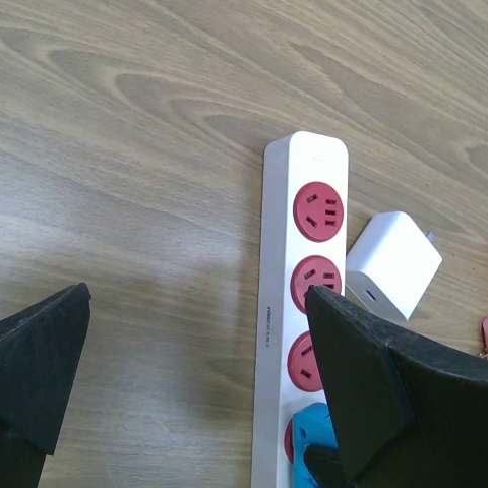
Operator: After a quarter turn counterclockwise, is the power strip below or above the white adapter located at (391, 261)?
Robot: below
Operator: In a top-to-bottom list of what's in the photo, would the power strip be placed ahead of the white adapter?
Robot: yes
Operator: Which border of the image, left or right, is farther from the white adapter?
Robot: left
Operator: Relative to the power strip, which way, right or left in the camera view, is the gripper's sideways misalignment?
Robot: left
